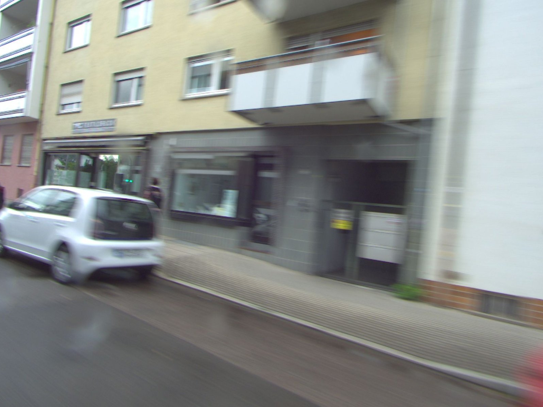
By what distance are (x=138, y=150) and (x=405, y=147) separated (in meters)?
8.68

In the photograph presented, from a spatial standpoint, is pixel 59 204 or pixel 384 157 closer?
pixel 59 204

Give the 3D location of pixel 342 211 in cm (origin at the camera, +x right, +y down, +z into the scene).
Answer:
(209, 22, 969)

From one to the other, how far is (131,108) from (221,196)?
4.39 m

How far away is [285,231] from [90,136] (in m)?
9.84

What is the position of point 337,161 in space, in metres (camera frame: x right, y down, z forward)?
(1.61, -0.98, 8.06)

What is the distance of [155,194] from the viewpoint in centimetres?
997

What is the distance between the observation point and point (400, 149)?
7130mm

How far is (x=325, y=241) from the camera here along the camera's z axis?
892 centimetres

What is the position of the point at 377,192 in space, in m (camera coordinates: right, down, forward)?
(4.08, -0.40, 12.67)

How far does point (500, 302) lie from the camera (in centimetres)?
594

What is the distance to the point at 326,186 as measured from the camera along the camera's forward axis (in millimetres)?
8666

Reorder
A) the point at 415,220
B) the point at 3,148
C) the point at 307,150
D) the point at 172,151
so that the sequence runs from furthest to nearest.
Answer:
the point at 3,148 → the point at 172,151 → the point at 307,150 → the point at 415,220

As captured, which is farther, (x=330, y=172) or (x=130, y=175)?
(x=130, y=175)

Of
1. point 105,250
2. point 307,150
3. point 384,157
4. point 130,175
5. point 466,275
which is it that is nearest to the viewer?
point 105,250

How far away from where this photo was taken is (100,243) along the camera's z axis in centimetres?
527

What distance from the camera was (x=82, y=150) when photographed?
1355 centimetres

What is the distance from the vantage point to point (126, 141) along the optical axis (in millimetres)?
12026

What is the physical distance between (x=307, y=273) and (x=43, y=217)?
535cm

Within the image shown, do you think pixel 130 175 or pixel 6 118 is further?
pixel 6 118

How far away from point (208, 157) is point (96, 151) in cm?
571

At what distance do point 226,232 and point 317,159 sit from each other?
3289mm

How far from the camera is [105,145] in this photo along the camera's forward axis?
12812mm
